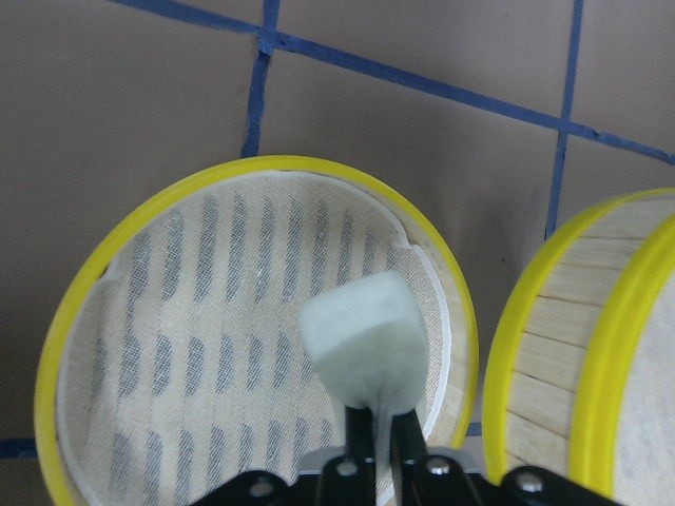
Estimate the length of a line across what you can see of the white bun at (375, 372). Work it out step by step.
Physical span ≈ 3.6 cm
Endpoints: (331, 395), (430, 346)
Span in the image = √((430 − 331)² + (395 − 346)²) = 110 px
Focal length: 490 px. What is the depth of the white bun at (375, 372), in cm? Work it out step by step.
Depth = focal length × physical span ÷ span in the image = 490 × 3.6 ÷ 110 = 16.0 cm
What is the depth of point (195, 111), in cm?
28.9
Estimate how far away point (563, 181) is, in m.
0.405
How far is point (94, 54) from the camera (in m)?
0.267
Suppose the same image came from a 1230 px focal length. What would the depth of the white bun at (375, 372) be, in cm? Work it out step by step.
Depth = focal length × physical span ÷ span in the image = 1230 × 3.6 ÷ 110 = 40.3 cm
